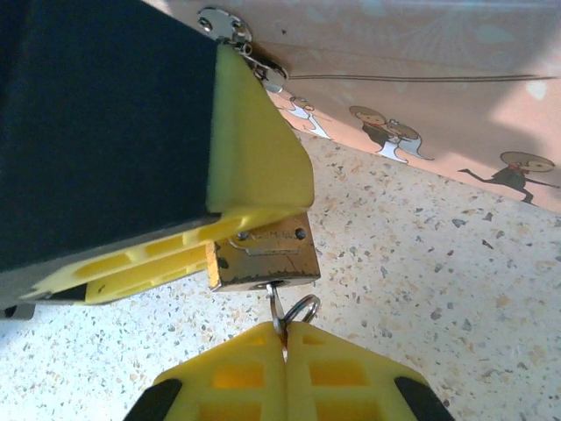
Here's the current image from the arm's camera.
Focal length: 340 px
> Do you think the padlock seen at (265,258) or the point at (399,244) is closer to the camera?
the padlock seen at (265,258)
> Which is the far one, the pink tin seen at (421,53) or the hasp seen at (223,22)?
the hasp
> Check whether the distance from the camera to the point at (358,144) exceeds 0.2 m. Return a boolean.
false
